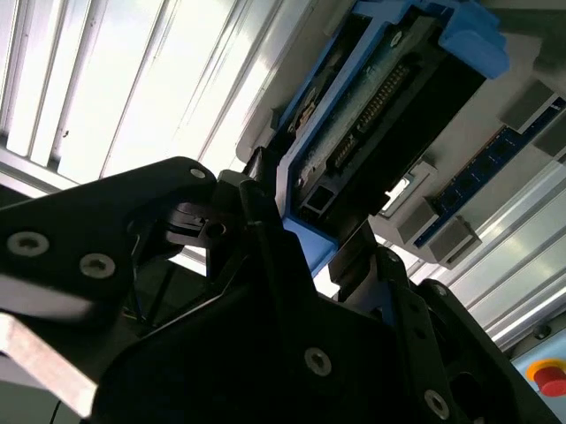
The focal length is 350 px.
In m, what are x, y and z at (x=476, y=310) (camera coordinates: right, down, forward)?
(0.200, 0.103, 0.357)

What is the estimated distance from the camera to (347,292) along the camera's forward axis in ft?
0.41

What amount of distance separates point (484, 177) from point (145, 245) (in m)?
0.24

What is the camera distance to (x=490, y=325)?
1.207 ft

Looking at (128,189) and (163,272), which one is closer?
(128,189)

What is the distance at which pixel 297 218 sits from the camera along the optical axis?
116 millimetres

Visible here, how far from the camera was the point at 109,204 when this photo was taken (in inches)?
3.12

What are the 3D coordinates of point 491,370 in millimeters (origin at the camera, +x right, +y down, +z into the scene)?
(54, 41, 90)

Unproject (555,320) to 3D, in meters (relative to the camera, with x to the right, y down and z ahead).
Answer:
(0.277, 0.111, 0.350)

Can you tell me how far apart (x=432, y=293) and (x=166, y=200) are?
8.5 cm

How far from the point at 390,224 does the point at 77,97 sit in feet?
0.86

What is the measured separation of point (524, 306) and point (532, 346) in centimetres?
4.0

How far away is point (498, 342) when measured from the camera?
381 mm

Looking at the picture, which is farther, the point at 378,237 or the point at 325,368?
the point at 378,237

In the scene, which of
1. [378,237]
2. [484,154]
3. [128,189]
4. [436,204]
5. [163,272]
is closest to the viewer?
[128,189]

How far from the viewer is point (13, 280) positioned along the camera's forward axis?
0.183 feet

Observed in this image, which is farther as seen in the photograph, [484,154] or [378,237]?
[378,237]

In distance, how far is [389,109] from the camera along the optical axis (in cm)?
10.0

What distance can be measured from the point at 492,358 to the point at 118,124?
0.27 meters

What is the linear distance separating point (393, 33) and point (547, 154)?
0.20 metres

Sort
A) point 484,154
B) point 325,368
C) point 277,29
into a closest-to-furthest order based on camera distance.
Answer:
point 325,368, point 277,29, point 484,154

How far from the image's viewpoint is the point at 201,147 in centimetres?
27.4

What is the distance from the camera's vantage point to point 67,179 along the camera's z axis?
0.29 meters
